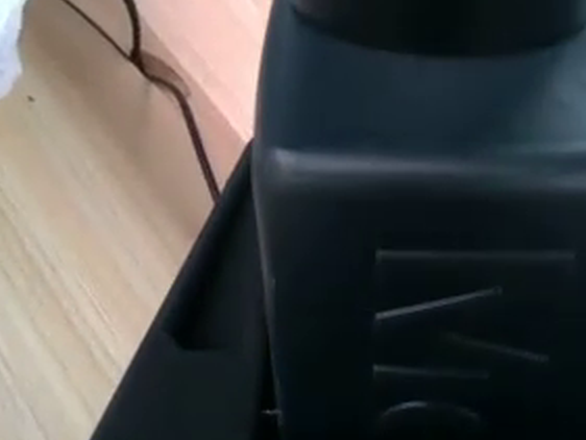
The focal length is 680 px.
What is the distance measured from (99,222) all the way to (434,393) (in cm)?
26.9

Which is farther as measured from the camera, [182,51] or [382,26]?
[182,51]

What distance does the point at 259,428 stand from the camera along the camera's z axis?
0.076 m

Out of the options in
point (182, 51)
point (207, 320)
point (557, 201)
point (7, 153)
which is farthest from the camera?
point (182, 51)

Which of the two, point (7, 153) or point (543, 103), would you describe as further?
point (7, 153)

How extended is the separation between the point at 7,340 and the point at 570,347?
212 millimetres

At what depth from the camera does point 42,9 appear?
1.469 feet

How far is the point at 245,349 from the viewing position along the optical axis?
0.271ft

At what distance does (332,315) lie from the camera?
63 mm

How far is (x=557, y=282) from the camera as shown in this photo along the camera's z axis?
0.193 feet

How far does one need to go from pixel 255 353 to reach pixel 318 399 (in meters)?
0.013

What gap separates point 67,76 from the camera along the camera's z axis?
0.400 meters

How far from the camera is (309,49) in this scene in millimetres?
64

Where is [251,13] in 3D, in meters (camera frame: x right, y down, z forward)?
(-0.030, -0.152, 0.505)

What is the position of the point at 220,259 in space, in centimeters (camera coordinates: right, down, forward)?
(-0.9, 0.5, 9.3)

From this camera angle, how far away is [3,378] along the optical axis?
0.744 ft

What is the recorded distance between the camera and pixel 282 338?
0.066 m

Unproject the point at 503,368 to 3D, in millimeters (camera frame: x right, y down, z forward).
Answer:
(21, 15, 66)

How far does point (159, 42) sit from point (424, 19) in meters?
0.504

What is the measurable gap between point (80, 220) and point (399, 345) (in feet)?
0.871

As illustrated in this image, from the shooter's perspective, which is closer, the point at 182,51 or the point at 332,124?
the point at 332,124

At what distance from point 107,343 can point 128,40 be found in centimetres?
29.0

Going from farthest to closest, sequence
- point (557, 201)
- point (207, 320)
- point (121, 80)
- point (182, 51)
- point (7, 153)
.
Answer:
point (182, 51) > point (121, 80) > point (7, 153) > point (207, 320) > point (557, 201)
